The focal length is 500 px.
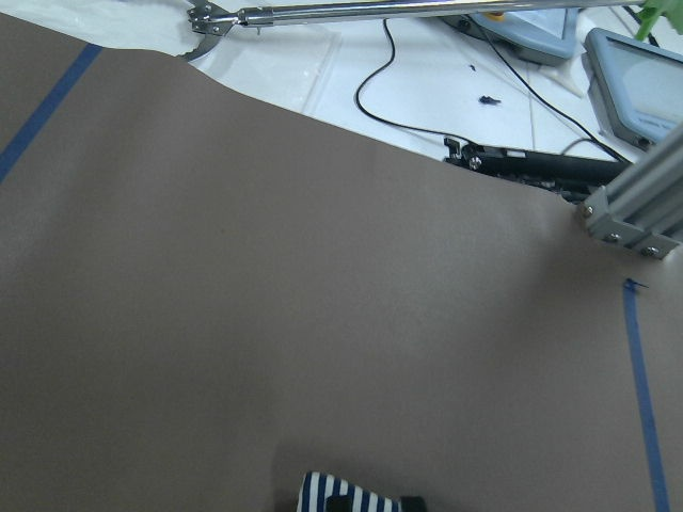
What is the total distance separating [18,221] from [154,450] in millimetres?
138

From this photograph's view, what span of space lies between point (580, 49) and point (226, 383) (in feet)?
2.44

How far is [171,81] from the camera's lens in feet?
1.09

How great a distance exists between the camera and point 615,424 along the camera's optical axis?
0.962 feet

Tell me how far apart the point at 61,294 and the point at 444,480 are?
0.21 metres

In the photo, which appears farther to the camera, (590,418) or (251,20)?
(251,20)

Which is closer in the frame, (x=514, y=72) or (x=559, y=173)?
(x=559, y=173)

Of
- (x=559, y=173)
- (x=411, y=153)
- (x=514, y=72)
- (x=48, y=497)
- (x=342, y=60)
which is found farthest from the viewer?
(x=514, y=72)

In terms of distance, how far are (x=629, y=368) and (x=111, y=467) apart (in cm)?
30.3

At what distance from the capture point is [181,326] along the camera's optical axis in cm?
25.0

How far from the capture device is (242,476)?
0.22 meters

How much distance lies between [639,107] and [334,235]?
1.861 feet

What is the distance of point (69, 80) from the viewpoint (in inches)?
12.21

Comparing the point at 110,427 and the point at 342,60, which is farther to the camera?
the point at 342,60

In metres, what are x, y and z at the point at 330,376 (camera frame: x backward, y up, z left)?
(-0.259, -0.061, 0.006)

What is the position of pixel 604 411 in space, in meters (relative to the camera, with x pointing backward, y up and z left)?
(-0.296, -0.091, -0.157)

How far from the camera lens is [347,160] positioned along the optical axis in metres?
0.34

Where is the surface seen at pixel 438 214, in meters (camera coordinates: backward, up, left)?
(-0.339, 0.030, -0.066)

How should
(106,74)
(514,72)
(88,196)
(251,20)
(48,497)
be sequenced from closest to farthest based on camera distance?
1. (48,497)
2. (88,196)
3. (106,74)
4. (251,20)
5. (514,72)

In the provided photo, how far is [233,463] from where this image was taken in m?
0.23

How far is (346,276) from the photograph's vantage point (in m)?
0.29

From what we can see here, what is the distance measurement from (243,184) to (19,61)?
0.16 metres

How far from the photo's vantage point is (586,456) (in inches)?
10.91
